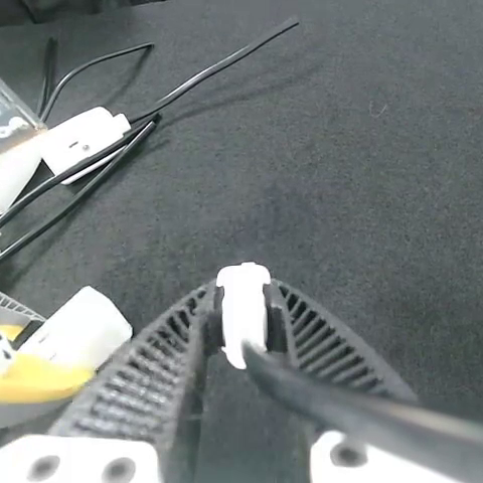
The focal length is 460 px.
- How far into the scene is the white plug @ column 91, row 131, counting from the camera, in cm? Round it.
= 28
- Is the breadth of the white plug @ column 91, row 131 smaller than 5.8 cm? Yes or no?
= yes
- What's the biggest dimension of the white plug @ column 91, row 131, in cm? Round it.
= 5
